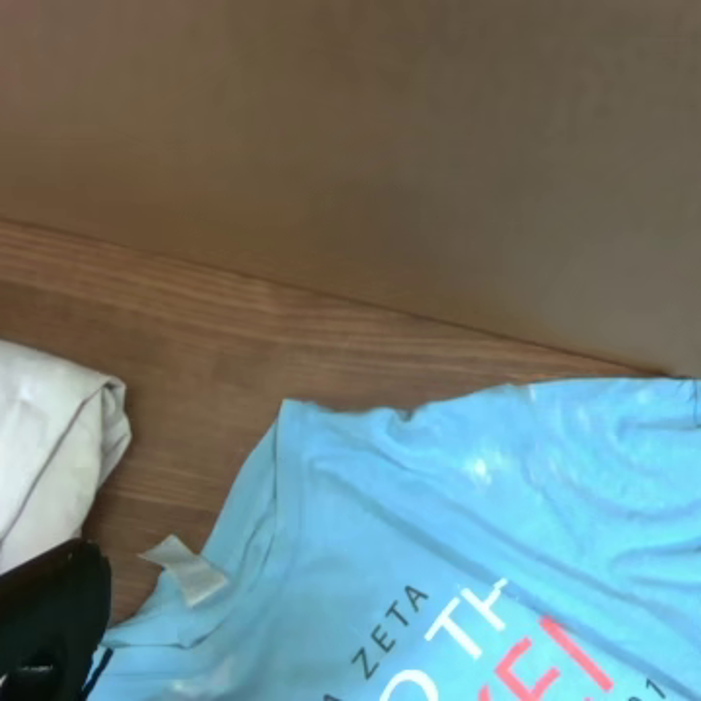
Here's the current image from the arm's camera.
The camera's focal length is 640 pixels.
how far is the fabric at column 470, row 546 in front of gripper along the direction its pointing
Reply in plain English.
Along where the gripper points, the separation between its tips and the fabric at column 470, row 546 is 23.7 cm.

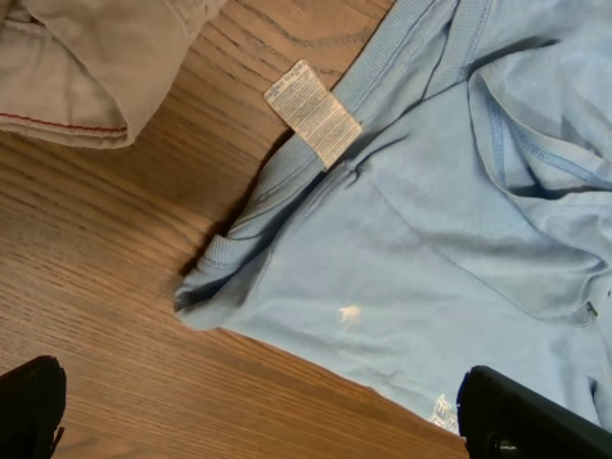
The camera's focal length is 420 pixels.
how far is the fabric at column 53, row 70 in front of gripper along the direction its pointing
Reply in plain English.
Along where the gripper points, the separation between its tips and the fabric at column 53, row 70 is 7.4 cm.

